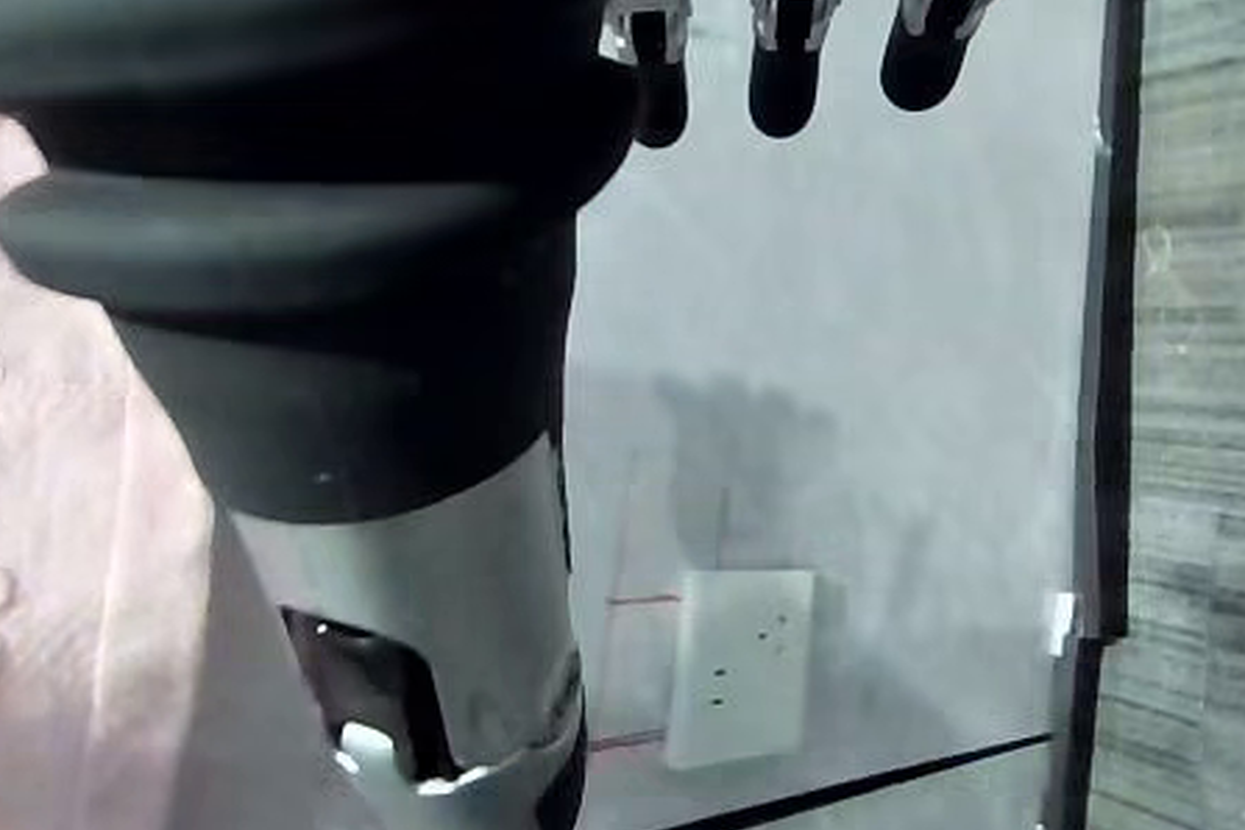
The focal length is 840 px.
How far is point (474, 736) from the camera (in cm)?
7.4
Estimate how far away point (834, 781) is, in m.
0.442
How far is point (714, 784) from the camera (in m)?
0.387
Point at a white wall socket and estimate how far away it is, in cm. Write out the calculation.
Location: (747, 622)
Endpoints: (733, 757), (747, 571)
Span in the image = √((747 − 733)² + (757 − 571)²) = 187 px
True span ≈ 8.5 cm
Depth = focal length × true span ÷ span in the image = 840 × 8.5 ÷ 187 = 38.2 cm
